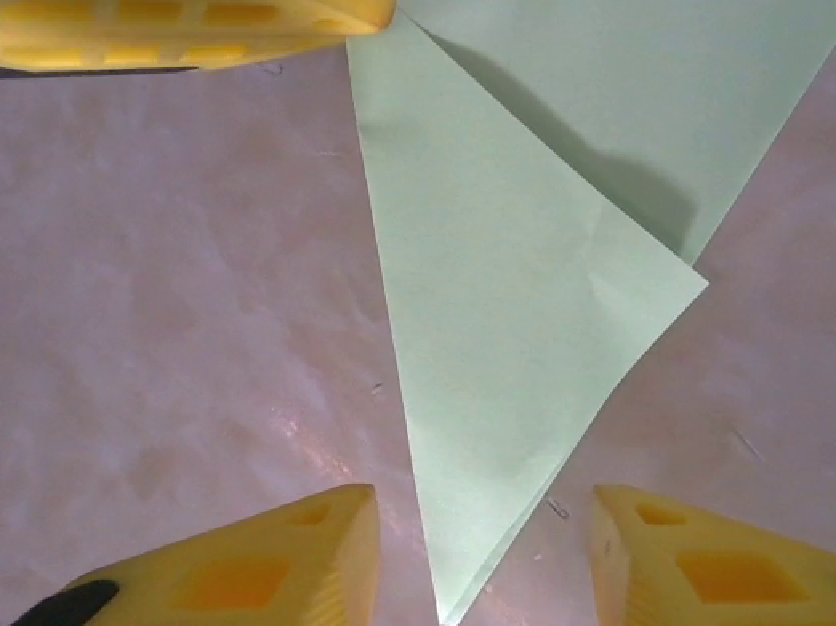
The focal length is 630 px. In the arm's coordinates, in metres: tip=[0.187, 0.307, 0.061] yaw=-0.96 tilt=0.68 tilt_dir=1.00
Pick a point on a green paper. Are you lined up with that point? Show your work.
Green paper: pixel (652, 28)
Going straight down, the gripper lands at: (549, 471)
Error right in the image ≈ 0.028 m
Error up in the image ≈ 0.103 m
Image right, in the arm's axes = (cos(yaw), sin(yaw)) = (cos(-0.96), sin(-0.96)) = (0.574, -0.819)
Image up, in the arm's axes = (-sin(yaw), cos(yaw)) = (0.819, 0.574)
Move = error right * image right + error up * image up = 0.028 * (0.574, -0.819) + 0.103 * (0.819, 0.574) = (0.100, 0.036) m
Target = tip + move = (0.187, 0.307) + (0.100, 0.036) = (0.287, 0.343) m
Distance to move = sqrt(0.100^2 + 0.036^2) = 0.106 m
Lined up (within 0.02 m)? 0.106 >= 0.02, so no
